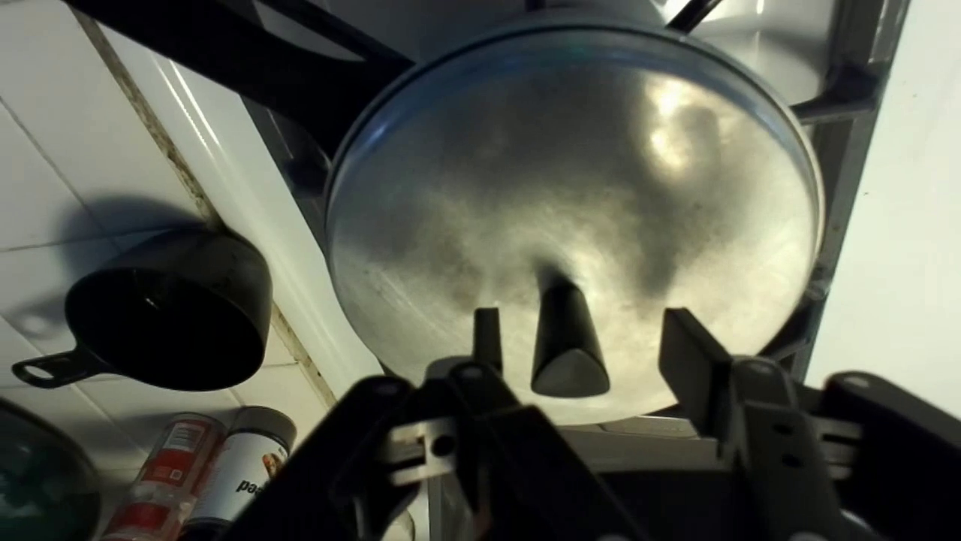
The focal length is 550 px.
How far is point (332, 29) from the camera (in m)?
0.194
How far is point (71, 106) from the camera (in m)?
0.244
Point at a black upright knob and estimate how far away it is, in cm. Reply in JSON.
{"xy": [569, 339], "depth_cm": 15.2}
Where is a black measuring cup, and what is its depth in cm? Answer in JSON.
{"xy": [172, 300], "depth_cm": 31.4}
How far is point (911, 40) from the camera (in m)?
0.213
